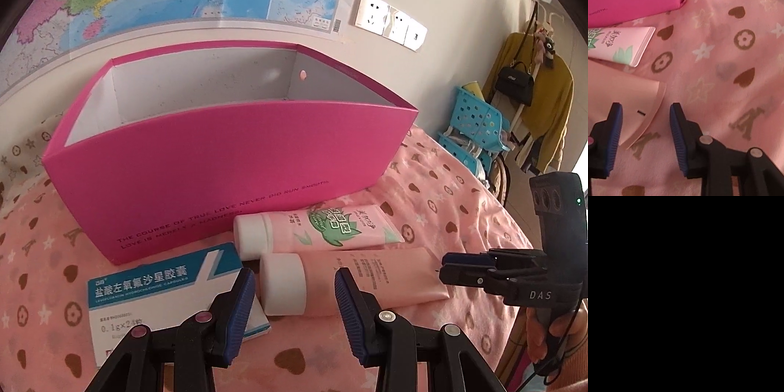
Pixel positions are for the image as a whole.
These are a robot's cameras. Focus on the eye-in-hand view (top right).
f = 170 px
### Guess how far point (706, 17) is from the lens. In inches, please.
Somewhere near 6.2 in.

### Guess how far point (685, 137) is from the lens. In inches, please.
Somewhere near 3.5 in.

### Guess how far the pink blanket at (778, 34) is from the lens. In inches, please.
Somewhere near 5.2 in.

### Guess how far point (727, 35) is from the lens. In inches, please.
Somewhere near 5.7 in.

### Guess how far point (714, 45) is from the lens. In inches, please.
Somewhere near 5.7 in.

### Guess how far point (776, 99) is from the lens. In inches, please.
Somewhere near 4.4 in.

